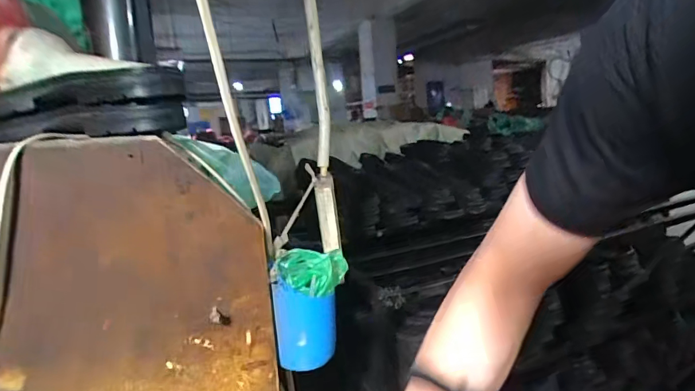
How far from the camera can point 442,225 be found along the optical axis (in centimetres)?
130.8

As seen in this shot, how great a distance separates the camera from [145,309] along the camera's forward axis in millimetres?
442

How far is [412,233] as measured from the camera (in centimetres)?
126.1

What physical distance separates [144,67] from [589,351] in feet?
3.773

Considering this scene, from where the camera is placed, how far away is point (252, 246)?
47.9 centimetres

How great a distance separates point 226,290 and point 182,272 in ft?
0.174

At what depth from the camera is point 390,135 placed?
263.5cm

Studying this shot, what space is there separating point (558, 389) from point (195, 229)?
0.992 meters

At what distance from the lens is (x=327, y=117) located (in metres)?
0.774

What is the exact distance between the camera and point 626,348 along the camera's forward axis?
1.054 meters

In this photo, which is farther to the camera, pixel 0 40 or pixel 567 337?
pixel 567 337

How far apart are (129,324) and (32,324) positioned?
8.2 cm

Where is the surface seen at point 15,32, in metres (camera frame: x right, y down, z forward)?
(-0.345, -0.170, 0.439)

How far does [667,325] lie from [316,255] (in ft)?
3.473

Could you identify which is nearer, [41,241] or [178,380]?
[41,241]

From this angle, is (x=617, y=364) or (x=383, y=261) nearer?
(x=383, y=261)

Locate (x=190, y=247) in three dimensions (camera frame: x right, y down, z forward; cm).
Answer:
(-16.8, 5.6, 44.8)

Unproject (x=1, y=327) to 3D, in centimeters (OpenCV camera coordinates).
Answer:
(-32.3, 12.3, 39.2)

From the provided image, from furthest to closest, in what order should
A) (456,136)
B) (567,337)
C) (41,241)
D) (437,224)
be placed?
(456,136)
(437,224)
(567,337)
(41,241)

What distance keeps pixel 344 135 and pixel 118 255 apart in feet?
7.017

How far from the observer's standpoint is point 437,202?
1.352m

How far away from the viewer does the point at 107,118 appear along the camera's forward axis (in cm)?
44.9

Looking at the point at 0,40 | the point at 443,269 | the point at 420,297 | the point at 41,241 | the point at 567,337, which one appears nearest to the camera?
the point at 41,241
